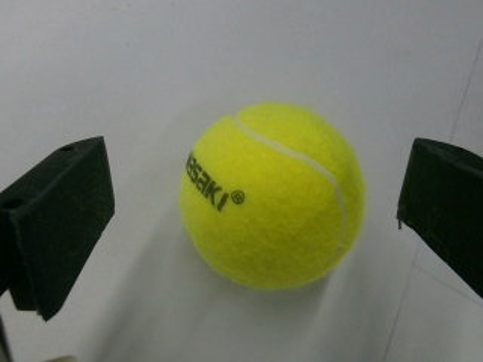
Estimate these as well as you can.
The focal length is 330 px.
Is the fuzzy yellow tennis ball small enough across to fit a 4 centimetres opening? Return a boolean. Answer: false
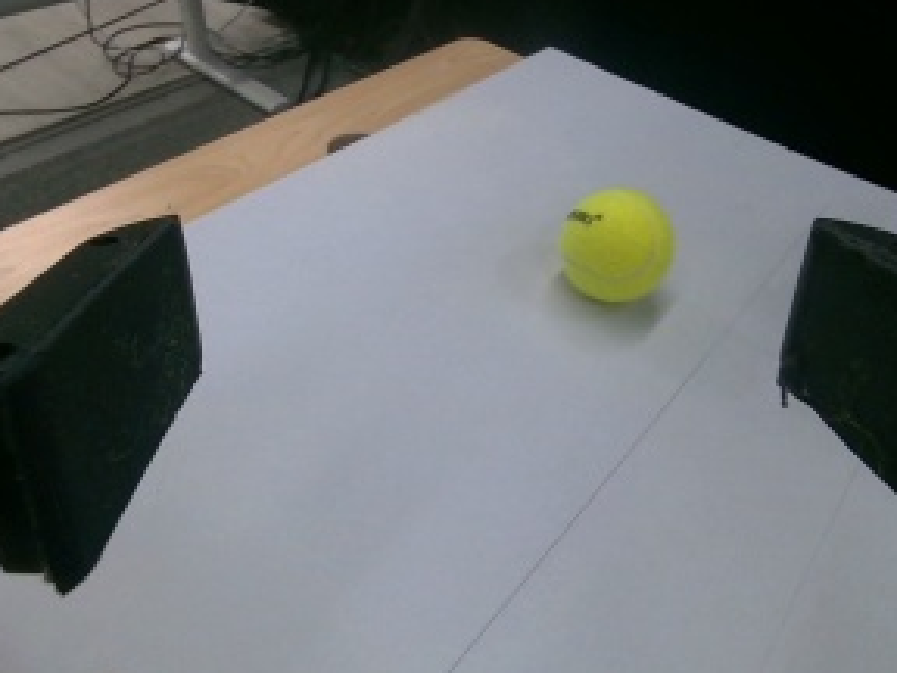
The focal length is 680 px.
Is the ball small enough across to fit a 15 centimetres opening? Return a boolean. Answer: true
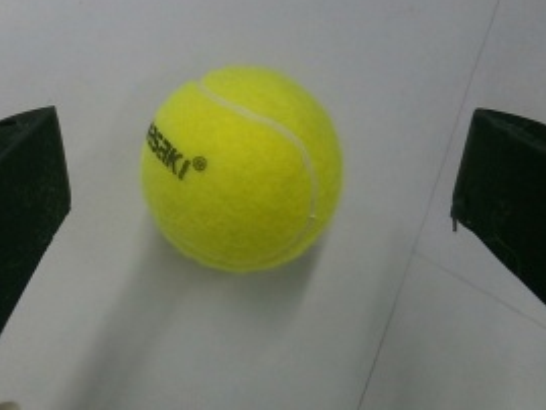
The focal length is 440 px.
Is the tennis ball small enough across to fit a 3 centimetres opening? Return a boolean. Answer: false
